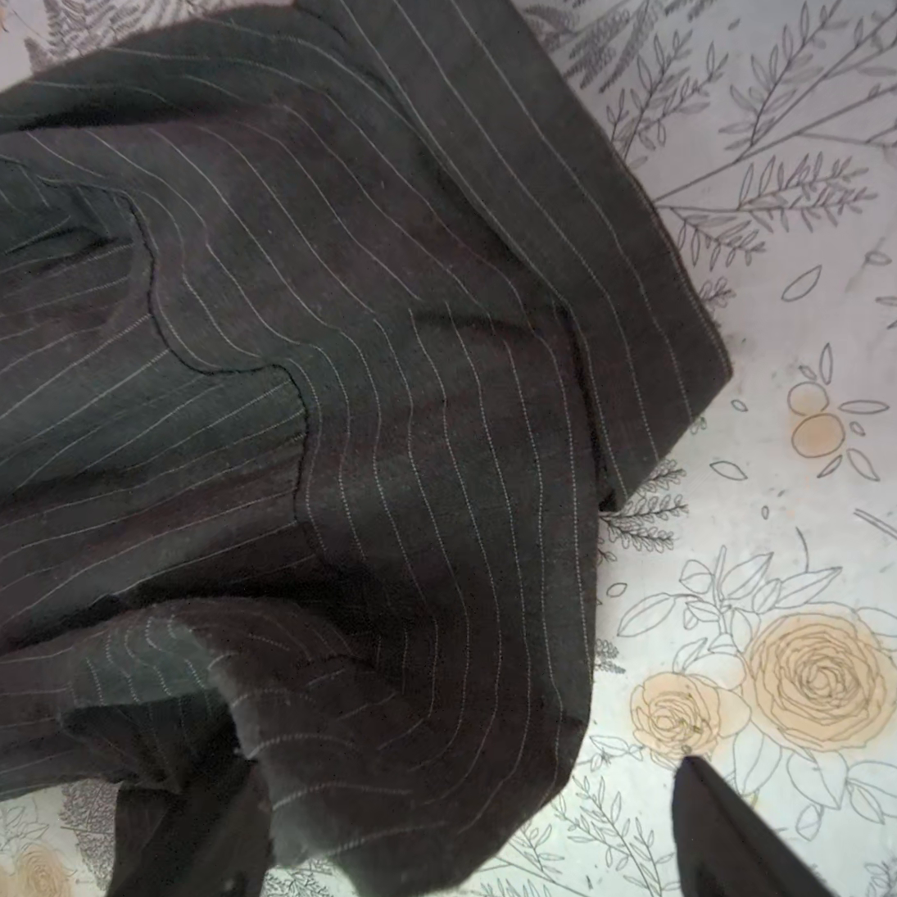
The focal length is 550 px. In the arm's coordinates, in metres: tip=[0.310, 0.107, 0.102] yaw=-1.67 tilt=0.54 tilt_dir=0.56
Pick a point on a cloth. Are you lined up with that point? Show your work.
Cloth: pixel (177, 418)
Going straight down, the gripper lands at: (552, 645)
Error right in the image ≈ -0.143 m
Error up in the image ≈ 0.067 m
Image right, in the arm's axes = (cos(yaw), sin(yaw)) = (cos(-1.67), sin(-1.67)) = (-0.099, -0.995)
Image up, in the arm's axes = (-sin(yaw), cos(yaw)) = (0.995, -0.099)
Move = error right · image right + error up · image up = -0.143 · (-0.099, -0.995) + 0.067 · (0.995, -0.099) = (0.081, 0.136) m
Target = tip + move = (0.310, 0.107) + (0.081, 0.136) = (0.391, 0.243) m
Length of the move = √(0.081² + 0.136²) = 0.158 m
Lined up (within 0.02 m)? 0.158 ≥ 0.02, so no
